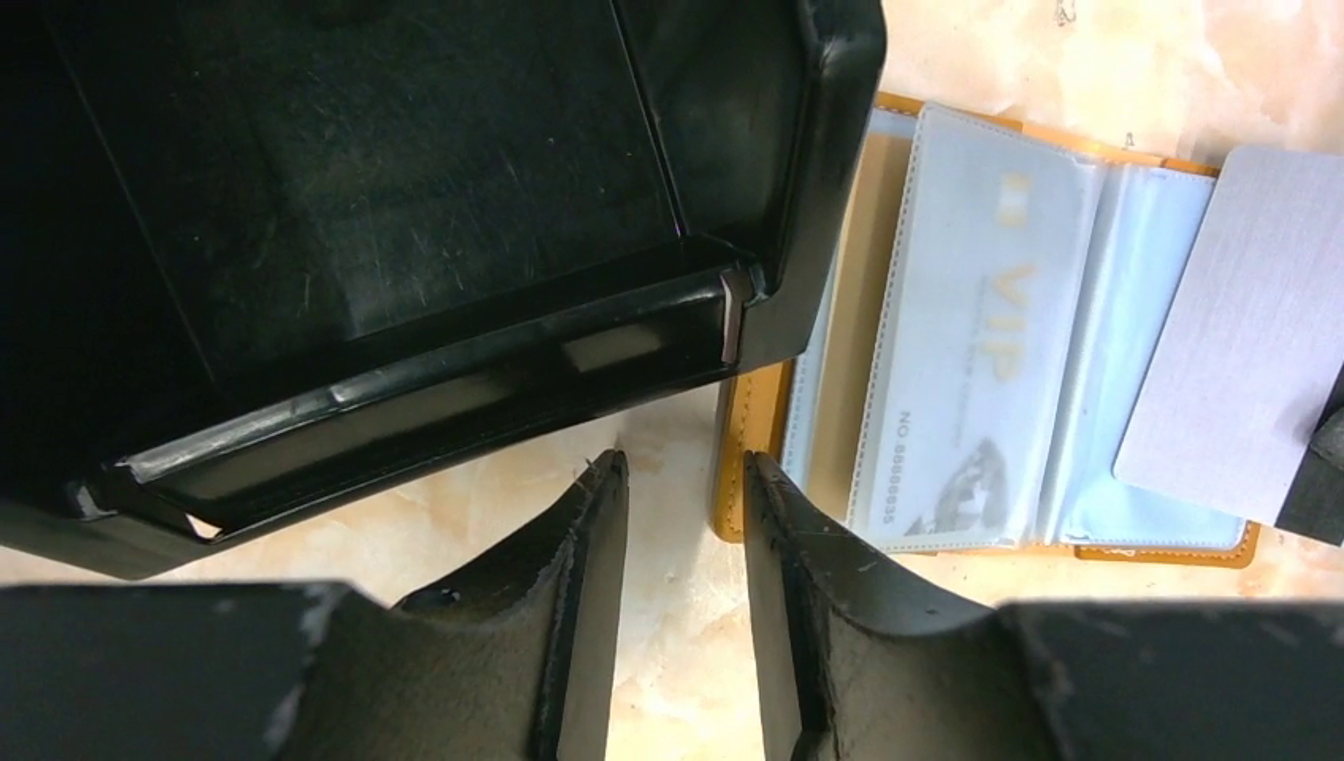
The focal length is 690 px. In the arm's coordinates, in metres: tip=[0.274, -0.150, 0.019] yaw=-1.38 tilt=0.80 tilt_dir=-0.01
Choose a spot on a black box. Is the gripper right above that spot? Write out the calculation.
Black box: at (397, 191)
Spot straight below the gripper: (677, 462)
Error right in the picture ~ -0.058 m
Error up in the picture ~ 0.058 m
Picture right, in the arm's axes = (cos(yaw), sin(yaw)) = (cos(-1.38), sin(-1.38)) = (0.190, -0.982)
Picture up, in the arm's axes = (-sin(yaw), cos(yaw)) = (0.982, 0.190)
Move = error right * picture right + error up * picture up = -0.058 * (0.190, -0.982) + 0.058 * (0.982, 0.190) = (0.046, 0.068) m
New position = tip + move = (0.274, -0.150) + (0.046, 0.068) = (0.320, -0.082) m
Length of the move = sqrt(0.046**2 + 0.068**2) = 0.082 m
Lined up (within 0.02 m)? 0.082 >= 0.02, so no
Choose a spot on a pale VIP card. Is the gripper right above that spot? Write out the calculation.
Pale VIP card: at (983, 333)
Spot straight below the gripper: (677, 462)
Error right in the picture ~ 0.068 m
Error up in the picture ~ 0.030 m
Picture right, in the arm's axes = (cos(yaw), sin(yaw)) = (cos(-1.38), sin(-1.38)) = (0.190, -0.982)
Picture up, in the arm's axes = (-sin(yaw), cos(yaw)) = (0.982, 0.190)
Move = error right * picture right + error up * picture up = 0.068 * (0.190, -0.982) + 0.030 * (0.982, 0.190) = (0.042, -0.061) m
New position = tip + move = (0.274, -0.150) + (0.042, -0.061) = (0.316, -0.211) m
Length of the move = sqrt(0.042**2 + (-0.061)**2) = 0.074 m
Lined up (within 0.02 m)? 0.074 >= 0.02, so no
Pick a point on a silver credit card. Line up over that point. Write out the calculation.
Silver credit card: at (1252, 317)
Spot straight below the gripper: (677, 462)
Error right in the picture ~ 0.137 m
Error up in the picture ~ 0.033 m
Picture right, in the arm's axes = (cos(yaw), sin(yaw)) = (cos(-1.38), sin(-1.38)) = (0.190, -0.982)
Picture up, in the arm's axes = (-sin(yaw), cos(yaw)) = (0.982, 0.190)
Move = error right * picture right + error up * picture up = 0.137 * (0.190, -0.982) + 0.033 * (0.982, 0.190) = (0.058, -0.128) m
New position = tip + move = (0.274, -0.150) + (0.058, -0.128) = (0.332, -0.278) m
Length of the move = sqrt(0.058**2 + (-0.128)**2) = 0.141 m
Lined up before moving (within 0.02 m)? 0.141 >= 0.02, so no
